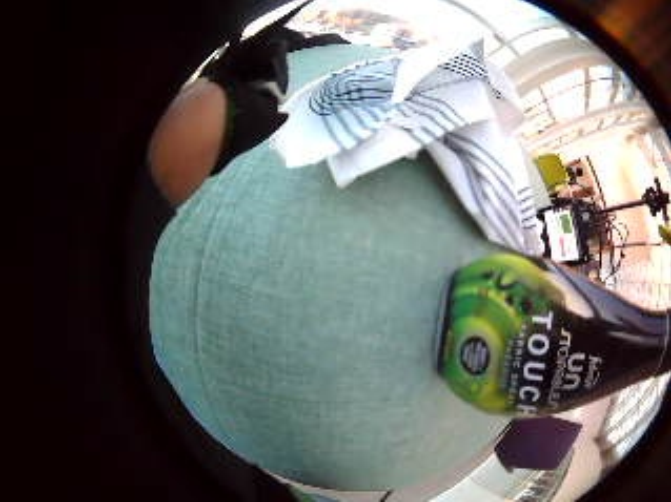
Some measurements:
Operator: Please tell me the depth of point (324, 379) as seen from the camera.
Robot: ~0.105 metres
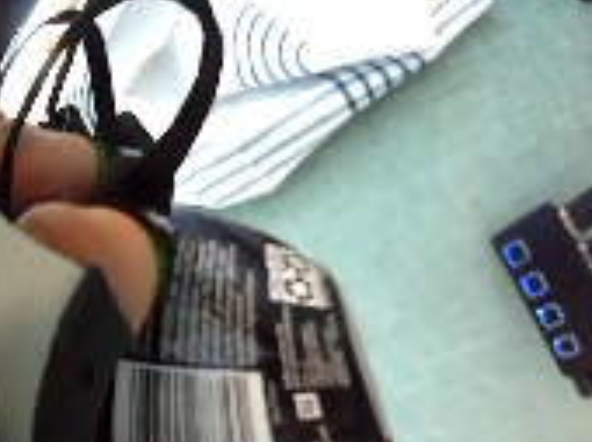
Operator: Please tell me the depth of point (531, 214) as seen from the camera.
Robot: ~0.098 metres
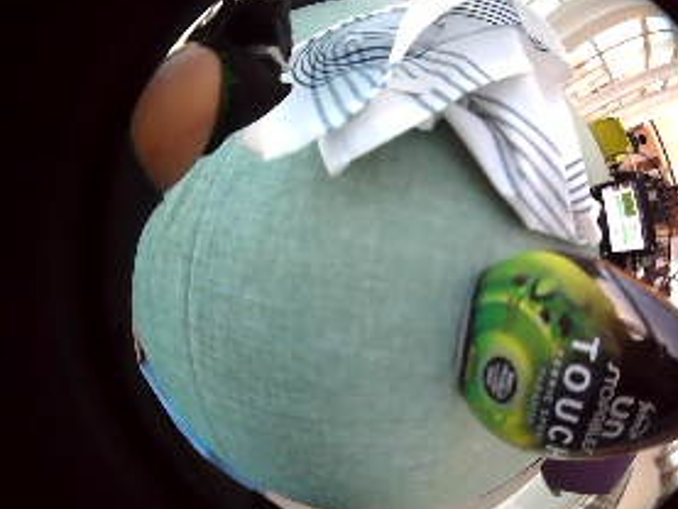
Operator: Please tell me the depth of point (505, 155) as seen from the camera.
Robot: ~0.097 metres
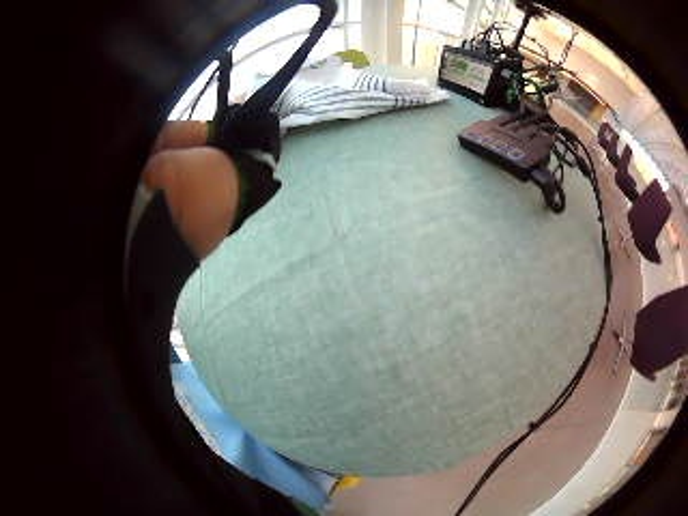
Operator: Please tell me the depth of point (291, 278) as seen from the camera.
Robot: ~0.113 metres
